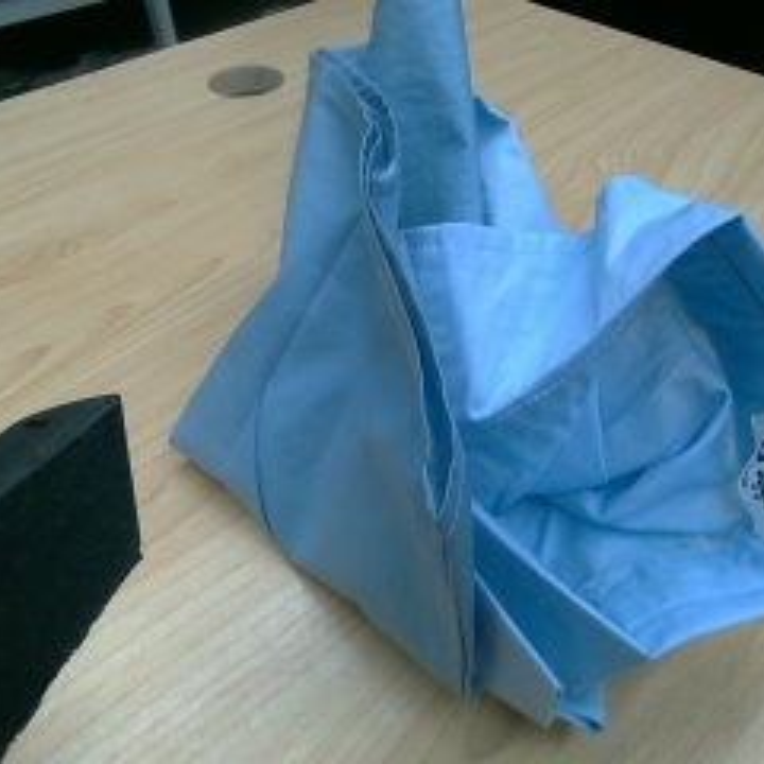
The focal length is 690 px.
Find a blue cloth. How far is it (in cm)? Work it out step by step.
Location: (491, 393)
Opposite edges: (357, 607), (667, 191)
Size in the image = √((667 - 357)² + (607 - 191)²) = 519 px
True size ≈ 13.2 cm
Depth = focal length × true size / size in the image = 690 × 13.2 / 519 = 17.5 cm
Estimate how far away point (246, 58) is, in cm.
47.6
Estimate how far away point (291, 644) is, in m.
0.20
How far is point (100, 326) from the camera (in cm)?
28.9
